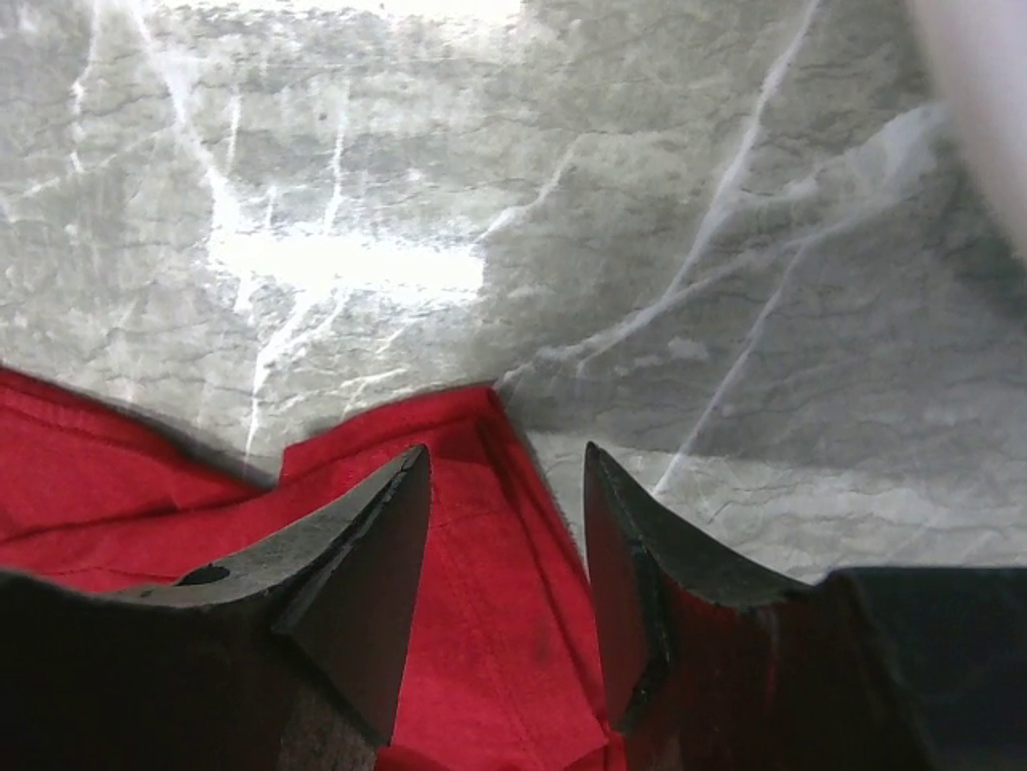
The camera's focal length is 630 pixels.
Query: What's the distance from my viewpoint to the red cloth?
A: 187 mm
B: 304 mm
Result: A
